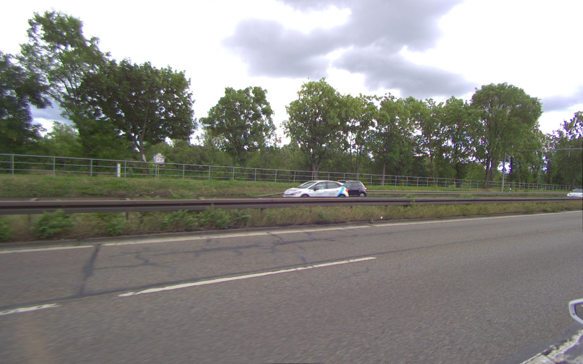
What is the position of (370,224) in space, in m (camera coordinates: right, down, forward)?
(2.69, 1.38, 10.47)

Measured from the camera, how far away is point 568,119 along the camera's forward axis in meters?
63.9

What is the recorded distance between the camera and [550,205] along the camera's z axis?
1940 cm

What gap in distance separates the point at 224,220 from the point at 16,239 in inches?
179

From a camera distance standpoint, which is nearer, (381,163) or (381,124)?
(381,124)

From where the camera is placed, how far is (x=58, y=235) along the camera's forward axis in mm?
6702

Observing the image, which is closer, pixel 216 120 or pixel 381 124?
pixel 216 120

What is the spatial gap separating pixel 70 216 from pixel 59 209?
0.53 meters

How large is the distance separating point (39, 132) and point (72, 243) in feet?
79.9

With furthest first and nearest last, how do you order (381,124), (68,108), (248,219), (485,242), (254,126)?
1. (381,124)
2. (254,126)
3. (68,108)
4. (248,219)
5. (485,242)

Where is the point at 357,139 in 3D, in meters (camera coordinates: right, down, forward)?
(7.78, -5.28, 36.59)

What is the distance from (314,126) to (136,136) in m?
18.6

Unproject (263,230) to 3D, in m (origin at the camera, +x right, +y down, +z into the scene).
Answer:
(-0.89, 1.33, 8.93)

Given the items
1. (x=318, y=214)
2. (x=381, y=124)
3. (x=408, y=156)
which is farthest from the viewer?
(x=408, y=156)

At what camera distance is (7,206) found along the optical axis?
6580 mm

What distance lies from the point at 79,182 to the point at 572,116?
8471cm

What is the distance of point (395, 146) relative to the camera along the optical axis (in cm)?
3851

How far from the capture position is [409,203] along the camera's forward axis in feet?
43.8

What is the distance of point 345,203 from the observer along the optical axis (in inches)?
454

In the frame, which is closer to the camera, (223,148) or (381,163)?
(223,148)

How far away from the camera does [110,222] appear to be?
7.18 meters

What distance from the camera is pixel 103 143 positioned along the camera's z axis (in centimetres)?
2547

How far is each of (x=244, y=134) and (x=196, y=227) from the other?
21393 millimetres
